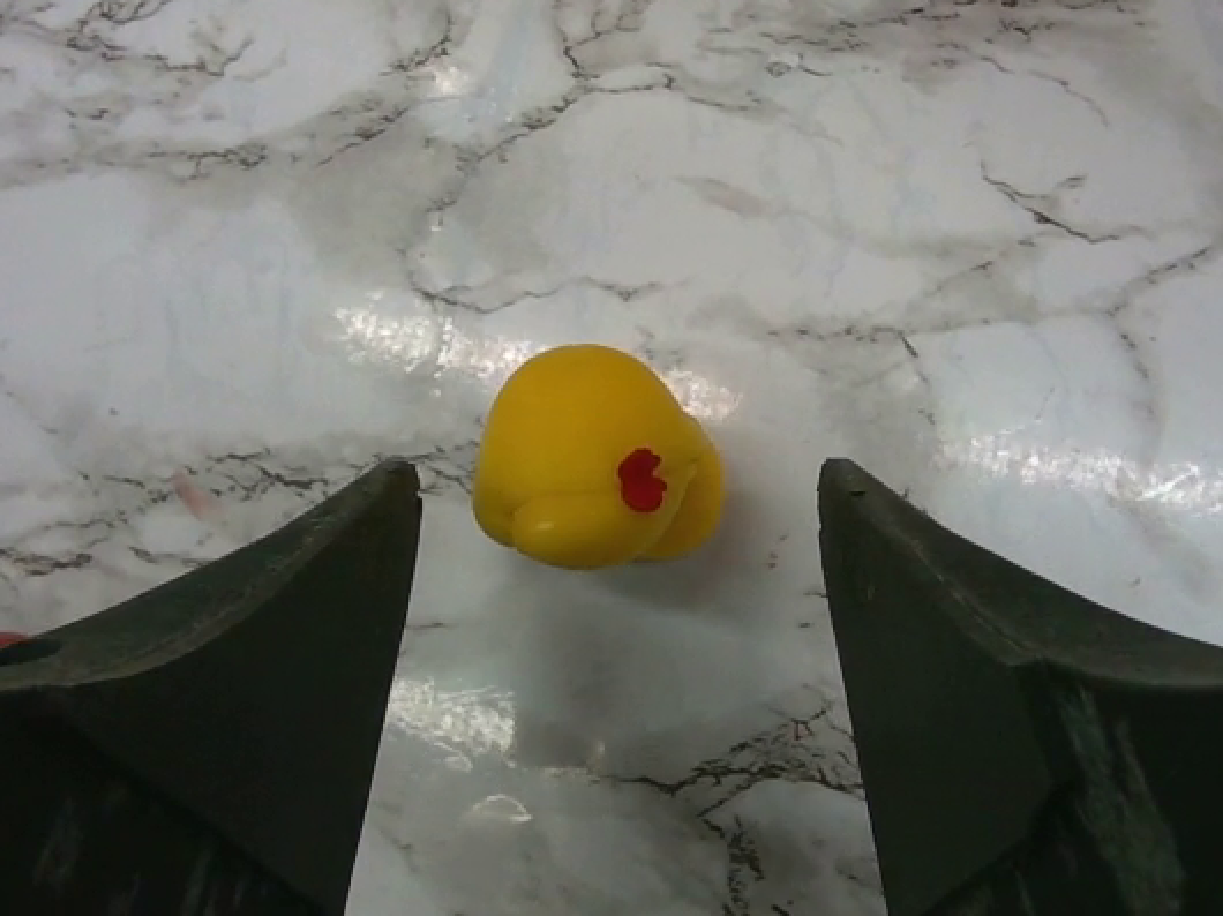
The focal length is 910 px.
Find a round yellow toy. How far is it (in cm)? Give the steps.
Position in the image: (596, 476)
Endpoints: (598, 347), (598, 566)
Size in the image = 566 − 347 = 219 px
Physical size ≈ 3.5 cm
Distance = focal length × physical size ÷ size in the image = 910 × 3.5 ÷ 219 = 14.5 cm
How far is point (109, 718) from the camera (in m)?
0.07
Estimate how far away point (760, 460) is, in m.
0.18
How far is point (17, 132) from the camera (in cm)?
22.8
